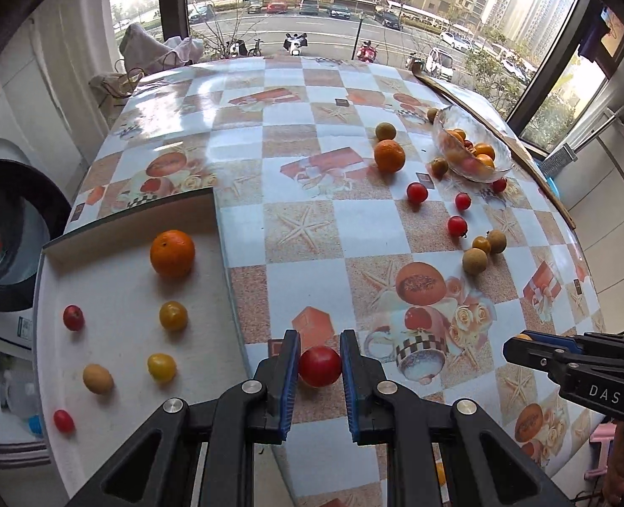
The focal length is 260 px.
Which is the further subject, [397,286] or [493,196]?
[493,196]

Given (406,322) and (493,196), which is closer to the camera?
(406,322)

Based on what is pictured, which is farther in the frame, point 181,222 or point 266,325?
point 181,222

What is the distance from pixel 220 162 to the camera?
0.26 m

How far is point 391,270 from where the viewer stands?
0.720 feet

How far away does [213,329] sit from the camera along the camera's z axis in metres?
0.18

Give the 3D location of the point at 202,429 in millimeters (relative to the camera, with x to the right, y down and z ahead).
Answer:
(-34, 52, 60)

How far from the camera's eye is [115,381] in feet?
0.47

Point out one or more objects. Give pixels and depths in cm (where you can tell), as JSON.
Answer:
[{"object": "brown longan", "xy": [97, 379]}, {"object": "white tray", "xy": [120, 429]}, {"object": "red cherry tomato", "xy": [320, 366], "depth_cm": 10.7}]

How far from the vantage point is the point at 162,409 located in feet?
0.20

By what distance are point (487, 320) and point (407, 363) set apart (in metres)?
0.10

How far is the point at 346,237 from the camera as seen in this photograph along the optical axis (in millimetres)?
230

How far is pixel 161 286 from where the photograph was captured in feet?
0.62

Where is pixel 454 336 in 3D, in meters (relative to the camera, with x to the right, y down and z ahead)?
(0.126, 0.072, 0.195)

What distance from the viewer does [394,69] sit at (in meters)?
0.42

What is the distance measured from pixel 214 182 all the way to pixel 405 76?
44.7 centimetres

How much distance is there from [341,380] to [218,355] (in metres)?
0.09

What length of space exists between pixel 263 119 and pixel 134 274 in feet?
0.79
